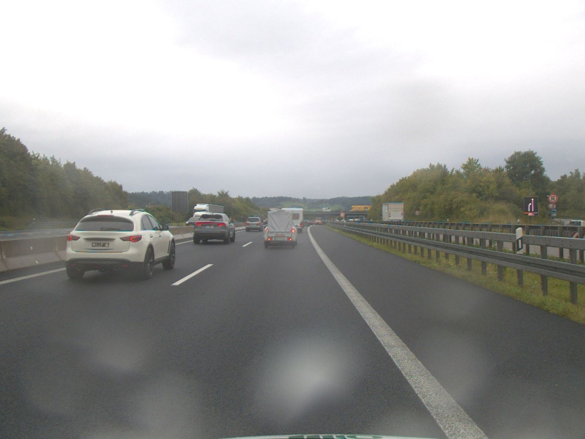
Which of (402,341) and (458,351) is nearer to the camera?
(458,351)

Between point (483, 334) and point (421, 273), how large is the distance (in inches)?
335

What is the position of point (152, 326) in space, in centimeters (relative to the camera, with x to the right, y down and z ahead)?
(-197, 143, 833)

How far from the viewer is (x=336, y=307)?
10.1 m

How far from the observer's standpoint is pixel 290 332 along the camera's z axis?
26.3 feet

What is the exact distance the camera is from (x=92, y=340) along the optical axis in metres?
7.41

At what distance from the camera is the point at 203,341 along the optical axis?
740 cm

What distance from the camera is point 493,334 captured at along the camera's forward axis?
25.8ft

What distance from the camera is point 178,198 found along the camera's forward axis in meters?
46.5

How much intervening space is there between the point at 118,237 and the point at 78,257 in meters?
0.94

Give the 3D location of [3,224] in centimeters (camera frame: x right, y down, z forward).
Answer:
(-3475, 53, 7165)

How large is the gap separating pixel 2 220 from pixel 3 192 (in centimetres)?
414

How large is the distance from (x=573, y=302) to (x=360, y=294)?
155 inches

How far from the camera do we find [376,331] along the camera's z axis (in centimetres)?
799

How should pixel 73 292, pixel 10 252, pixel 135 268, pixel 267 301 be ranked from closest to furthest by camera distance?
pixel 267 301
pixel 73 292
pixel 135 268
pixel 10 252

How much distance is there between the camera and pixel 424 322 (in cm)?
868

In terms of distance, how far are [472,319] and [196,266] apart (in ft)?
36.8

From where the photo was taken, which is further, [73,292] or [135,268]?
[135,268]

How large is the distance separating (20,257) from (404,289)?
1090 centimetres

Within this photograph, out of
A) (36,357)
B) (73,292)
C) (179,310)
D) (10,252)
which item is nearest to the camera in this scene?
(36,357)

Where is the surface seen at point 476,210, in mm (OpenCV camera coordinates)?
(22582, -1087, 71973)

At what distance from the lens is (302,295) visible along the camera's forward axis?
1148cm

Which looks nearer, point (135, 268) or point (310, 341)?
point (310, 341)
